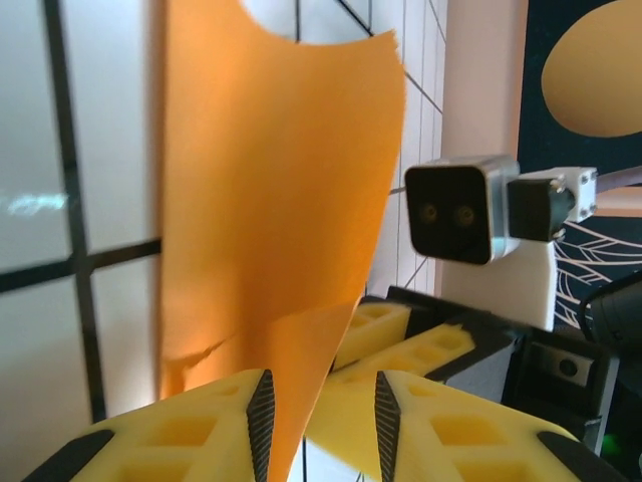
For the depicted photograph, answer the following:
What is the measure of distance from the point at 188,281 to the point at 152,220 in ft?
0.06

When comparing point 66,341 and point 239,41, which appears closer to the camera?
point 66,341

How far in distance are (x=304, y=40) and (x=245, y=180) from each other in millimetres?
76

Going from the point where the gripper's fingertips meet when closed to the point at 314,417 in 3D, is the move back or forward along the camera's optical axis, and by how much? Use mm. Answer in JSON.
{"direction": "forward", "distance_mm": 22}

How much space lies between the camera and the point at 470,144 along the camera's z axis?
24.14 inches

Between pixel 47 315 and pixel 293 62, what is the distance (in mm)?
108

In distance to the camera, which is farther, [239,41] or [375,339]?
[375,339]

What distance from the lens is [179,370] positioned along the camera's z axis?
10.5 centimetres

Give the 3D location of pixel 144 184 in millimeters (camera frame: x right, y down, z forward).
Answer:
(-41, -14, 92)

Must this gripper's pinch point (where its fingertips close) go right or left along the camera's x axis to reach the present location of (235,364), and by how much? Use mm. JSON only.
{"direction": "left", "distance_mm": 28}

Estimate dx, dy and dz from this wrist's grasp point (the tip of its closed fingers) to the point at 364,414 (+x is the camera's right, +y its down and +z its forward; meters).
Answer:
(0.011, 0.014, 0.017)

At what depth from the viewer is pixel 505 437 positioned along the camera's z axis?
0.06 metres

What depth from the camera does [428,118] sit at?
478 millimetres

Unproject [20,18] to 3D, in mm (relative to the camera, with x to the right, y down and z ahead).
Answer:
(-50, -37, 66)

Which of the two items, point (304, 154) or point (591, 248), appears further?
point (591, 248)

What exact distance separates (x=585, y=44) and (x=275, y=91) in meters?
0.61

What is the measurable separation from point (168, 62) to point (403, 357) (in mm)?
108

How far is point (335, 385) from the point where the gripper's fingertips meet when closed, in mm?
25

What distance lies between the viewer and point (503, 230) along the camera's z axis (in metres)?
0.15

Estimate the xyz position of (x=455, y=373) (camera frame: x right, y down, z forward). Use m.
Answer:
(0.040, 0.038, 0.115)

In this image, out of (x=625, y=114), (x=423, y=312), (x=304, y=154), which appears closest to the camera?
(x=304, y=154)

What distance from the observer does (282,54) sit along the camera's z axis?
0.13 m

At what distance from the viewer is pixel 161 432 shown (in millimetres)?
69

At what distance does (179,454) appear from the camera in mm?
59

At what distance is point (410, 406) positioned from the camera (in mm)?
72

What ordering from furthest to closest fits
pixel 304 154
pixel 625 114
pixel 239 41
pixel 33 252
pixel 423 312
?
pixel 625 114
pixel 423 312
pixel 304 154
pixel 239 41
pixel 33 252
